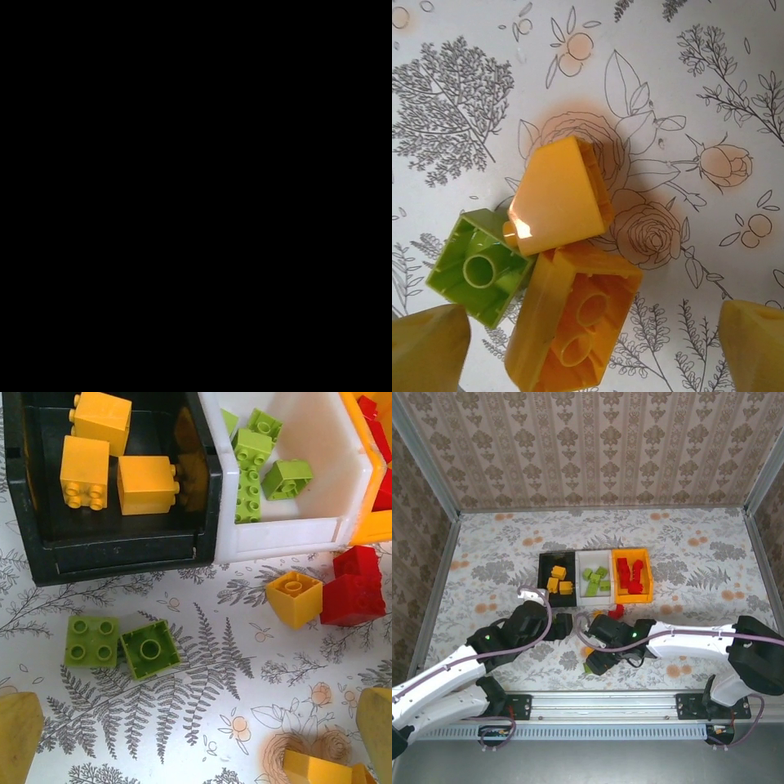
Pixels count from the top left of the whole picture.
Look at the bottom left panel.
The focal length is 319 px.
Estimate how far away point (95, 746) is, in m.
0.200
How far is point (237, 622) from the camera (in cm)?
25.2
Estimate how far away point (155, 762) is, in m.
0.205
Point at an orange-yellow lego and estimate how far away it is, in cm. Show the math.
Pixel: (294, 598)
Edges: (275, 611), (321, 581)
Size in the image = sqrt((321 - 275)**2 + (611 - 581)**2) = 55 px
Physical size ~ 4.2 cm
Depth = focal length * physical size / size in the image = 319 * 4.2 / 55 = 24.4 cm
